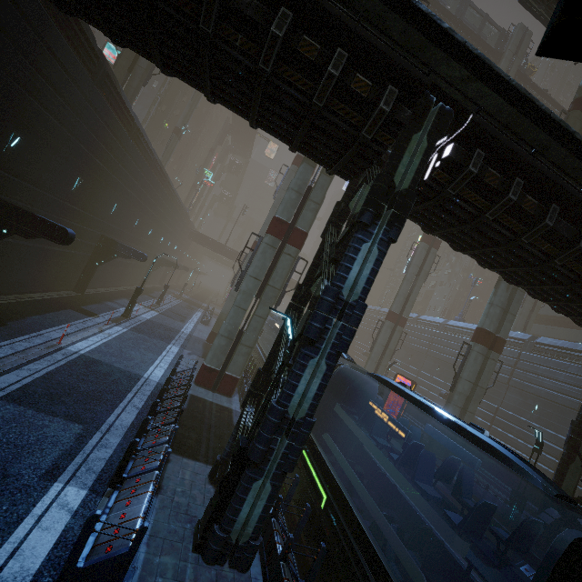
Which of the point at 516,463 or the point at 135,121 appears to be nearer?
the point at 516,463

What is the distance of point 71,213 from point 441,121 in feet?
66.2

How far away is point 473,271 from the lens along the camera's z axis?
65.4 meters

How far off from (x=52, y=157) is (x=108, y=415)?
43.2ft

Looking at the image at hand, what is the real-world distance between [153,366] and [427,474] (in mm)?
13783

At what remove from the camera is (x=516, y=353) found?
2961 cm

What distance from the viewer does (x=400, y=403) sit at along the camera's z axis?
41250 mm

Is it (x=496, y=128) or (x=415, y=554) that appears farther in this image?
(x=415, y=554)

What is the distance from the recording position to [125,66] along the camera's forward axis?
2352 cm

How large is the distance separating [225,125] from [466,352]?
67245mm

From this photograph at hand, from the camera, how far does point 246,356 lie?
16.2 metres

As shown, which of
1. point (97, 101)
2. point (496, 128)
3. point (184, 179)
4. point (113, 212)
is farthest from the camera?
point (184, 179)

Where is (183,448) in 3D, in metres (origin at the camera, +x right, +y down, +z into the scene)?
(-3.66, 5.36, 9.89)

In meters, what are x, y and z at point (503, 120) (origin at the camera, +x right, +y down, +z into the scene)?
(5.13, -4.12, 7.03)

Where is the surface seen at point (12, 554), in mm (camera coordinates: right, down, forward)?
(-4770, 4506, 4980)

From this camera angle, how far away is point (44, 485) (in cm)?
642

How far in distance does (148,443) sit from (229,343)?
747 centimetres

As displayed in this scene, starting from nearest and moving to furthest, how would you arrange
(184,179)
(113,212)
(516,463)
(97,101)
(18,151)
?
(516,463) → (18,151) → (97,101) → (113,212) → (184,179)

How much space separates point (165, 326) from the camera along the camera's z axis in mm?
24953

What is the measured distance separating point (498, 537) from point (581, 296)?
8.15 m

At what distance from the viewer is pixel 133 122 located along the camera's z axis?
2067 centimetres

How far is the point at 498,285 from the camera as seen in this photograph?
19.9 m

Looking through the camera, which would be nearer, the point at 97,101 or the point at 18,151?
the point at 18,151
